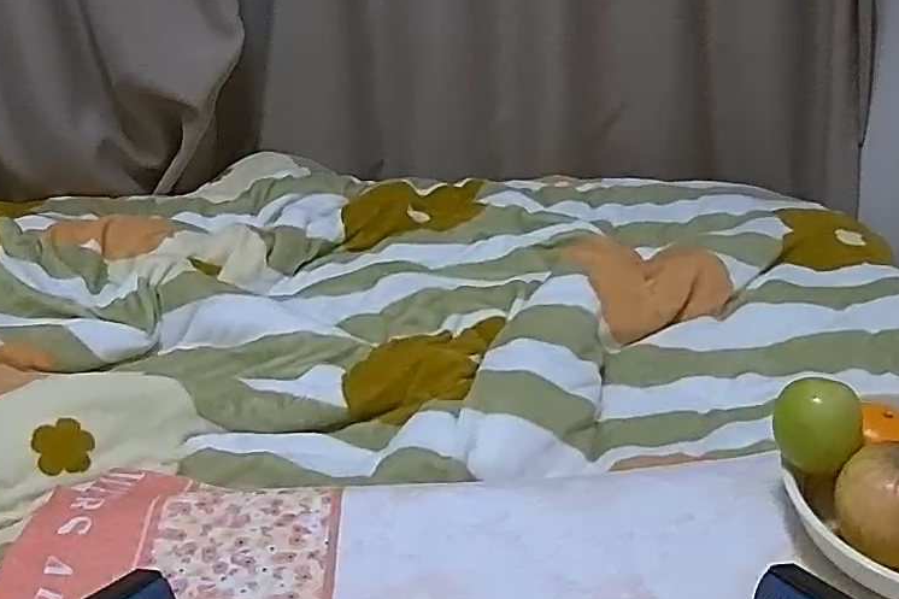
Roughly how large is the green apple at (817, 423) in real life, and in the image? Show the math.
True size ≈ 5.4 cm
Edge pixels: (817, 377), (817, 474)
Apparent size = 474 − 377 = 97 px
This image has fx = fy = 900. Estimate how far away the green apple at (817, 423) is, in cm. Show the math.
Depth = focal length × true size ÷ apparent size = 900 × 5.4 ÷ 97 = 50.1 cm
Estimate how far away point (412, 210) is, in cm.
139.7
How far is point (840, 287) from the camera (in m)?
1.135
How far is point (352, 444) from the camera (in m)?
0.891
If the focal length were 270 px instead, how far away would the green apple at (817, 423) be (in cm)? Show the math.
Depth = focal length × true size ÷ apparent size = 270 × 5.4 ÷ 97 = 15.0 cm
